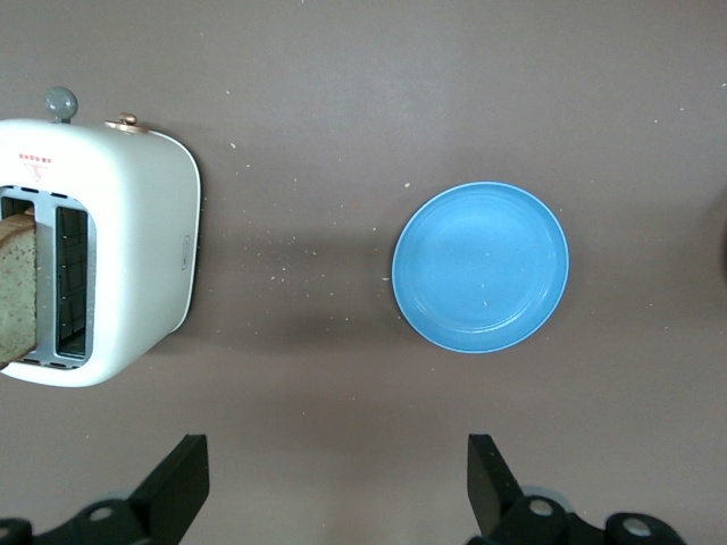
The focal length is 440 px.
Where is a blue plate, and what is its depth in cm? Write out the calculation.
Position in the image: (481, 267)
Edges: (391, 267), (568, 267)
Span in the image = 568 − 391 = 177 px
Physical span ≈ 20.1 cm
Depth = focal length × physical span ÷ span in the image = 440 × 20.1 ÷ 177 = 50.0 cm
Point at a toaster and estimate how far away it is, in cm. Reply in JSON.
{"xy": [126, 227], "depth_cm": 34.9}
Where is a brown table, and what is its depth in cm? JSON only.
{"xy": [341, 112], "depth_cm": 47.2}
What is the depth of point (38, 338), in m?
0.369
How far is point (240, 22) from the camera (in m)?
0.448
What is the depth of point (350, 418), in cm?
56.8
